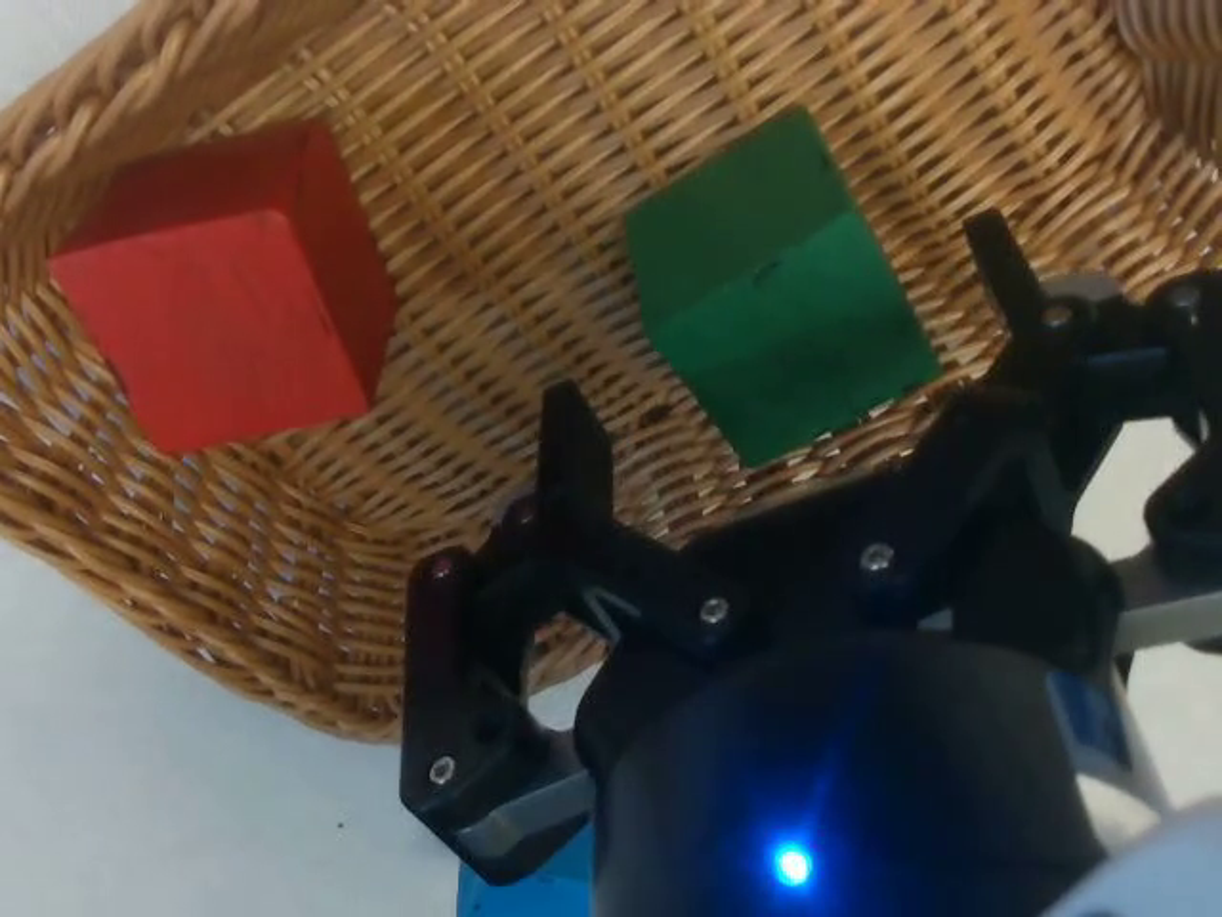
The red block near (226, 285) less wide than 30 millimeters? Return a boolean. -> false
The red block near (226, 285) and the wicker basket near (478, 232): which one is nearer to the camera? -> I'd say the red block.
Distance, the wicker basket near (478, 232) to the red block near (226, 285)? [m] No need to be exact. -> Around 0.07 meters.
